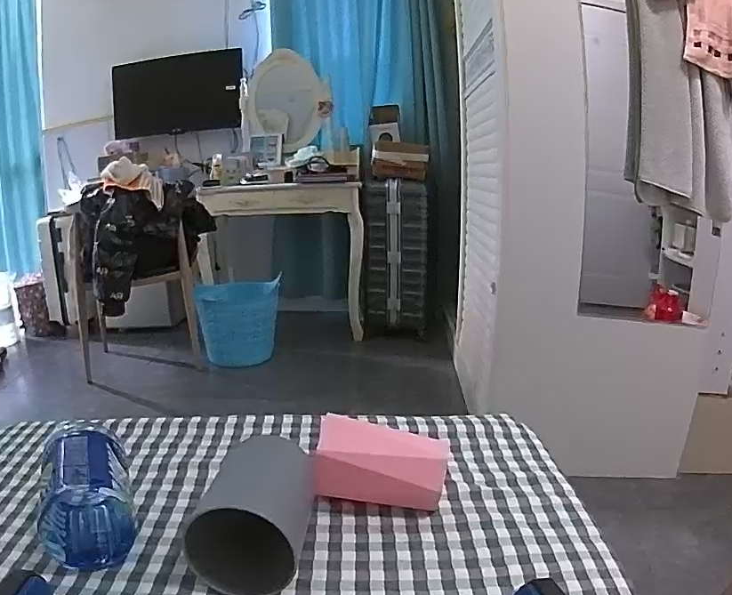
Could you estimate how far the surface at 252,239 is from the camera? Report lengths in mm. Roughly 2825 mm.
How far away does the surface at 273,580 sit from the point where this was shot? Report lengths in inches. Estimated at 12.0 in.
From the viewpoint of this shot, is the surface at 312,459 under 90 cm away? yep
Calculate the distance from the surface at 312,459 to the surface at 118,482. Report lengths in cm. The distance is about 14.1 cm.
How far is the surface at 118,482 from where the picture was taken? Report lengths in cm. 32.7 cm or so.
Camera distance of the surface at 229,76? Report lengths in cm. It's 267.5 cm away.
